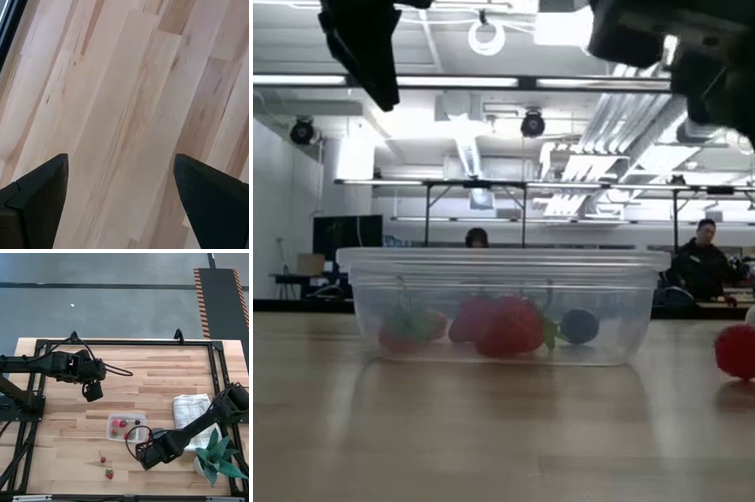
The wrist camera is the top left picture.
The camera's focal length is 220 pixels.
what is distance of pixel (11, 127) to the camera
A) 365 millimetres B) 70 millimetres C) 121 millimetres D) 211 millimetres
A
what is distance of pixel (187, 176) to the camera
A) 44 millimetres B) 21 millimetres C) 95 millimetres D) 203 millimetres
C
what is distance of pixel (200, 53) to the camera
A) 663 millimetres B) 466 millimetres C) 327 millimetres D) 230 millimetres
C
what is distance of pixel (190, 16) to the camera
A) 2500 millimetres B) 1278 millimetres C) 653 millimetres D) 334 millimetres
D
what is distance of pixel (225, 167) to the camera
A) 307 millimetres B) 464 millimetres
A
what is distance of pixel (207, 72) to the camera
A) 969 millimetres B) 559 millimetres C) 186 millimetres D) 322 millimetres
D
